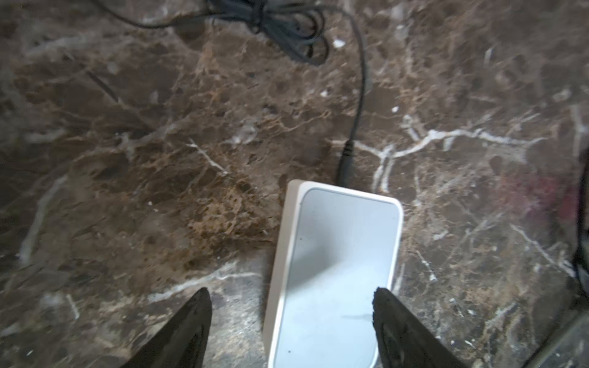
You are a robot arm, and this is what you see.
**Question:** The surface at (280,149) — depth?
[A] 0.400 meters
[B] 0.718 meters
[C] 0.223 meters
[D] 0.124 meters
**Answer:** D

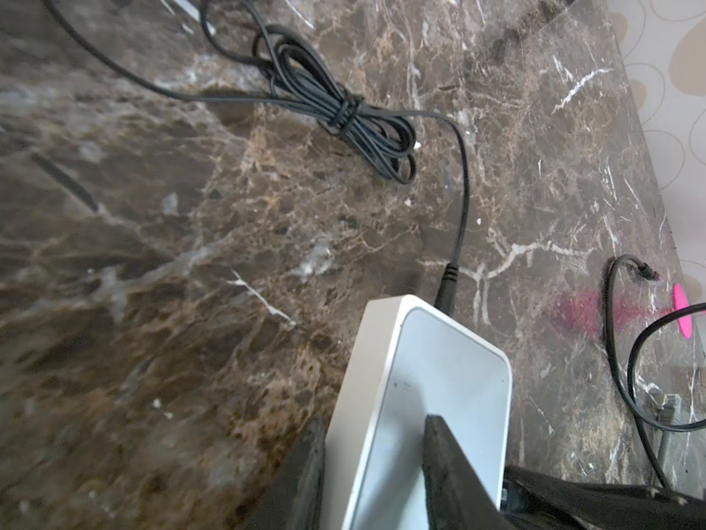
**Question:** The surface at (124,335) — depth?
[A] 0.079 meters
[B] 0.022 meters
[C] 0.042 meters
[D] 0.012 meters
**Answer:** A

